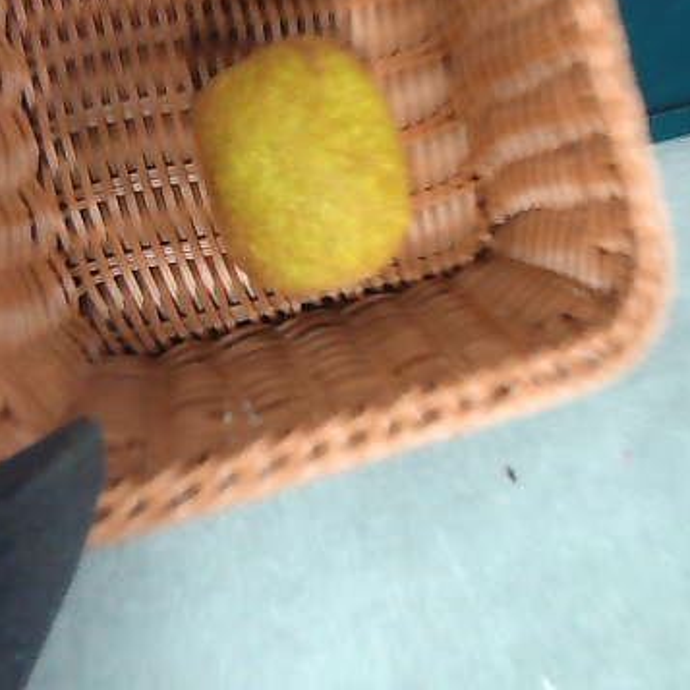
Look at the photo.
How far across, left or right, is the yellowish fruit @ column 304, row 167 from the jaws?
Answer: left: 3.4 cm
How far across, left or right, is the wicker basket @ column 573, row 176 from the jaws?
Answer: right: 4.0 cm
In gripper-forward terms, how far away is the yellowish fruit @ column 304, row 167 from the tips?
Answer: 11.3 cm
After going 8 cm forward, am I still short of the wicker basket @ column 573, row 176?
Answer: yes
